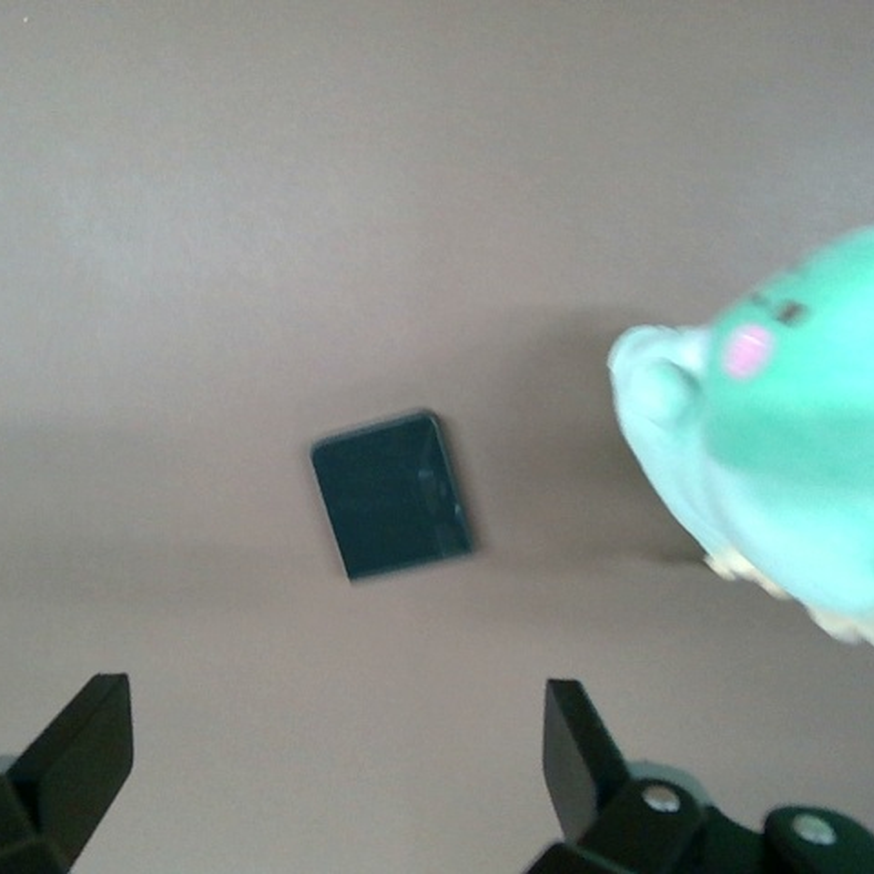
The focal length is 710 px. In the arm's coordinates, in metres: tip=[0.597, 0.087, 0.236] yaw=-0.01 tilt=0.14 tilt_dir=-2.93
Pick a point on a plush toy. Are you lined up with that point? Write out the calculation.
Plush toy: pixel (796, 426)
Spot straight below the gripper: (422, 486)
Gap right in the picture ≈ 0.124 m
Gap up in the picture ≈ 0.054 m
Picture right, in the arm's axes = (cos(yaw), sin(yaw)) = (cos(-0.01), sin(-0.01)) = (1.000, -0.010)
Picture up, in the arm's axes = (-sin(yaw), cos(yaw)) = (0.010, 1.000)
Move = gap right × picture right + gap up × picture up = 0.124 × (1.000, -0.010) + 0.054 × (0.010, 1.000) = (0.125, 0.053) m
New position = tip + move = (0.597, 0.087) + (0.125, 0.053) = (0.722, 0.140) m
Distance to move = √(0.125² + 0.053²) = 0.136 m
Lined up (within 0.02 m)? 0.136 ≥ 0.02, so no
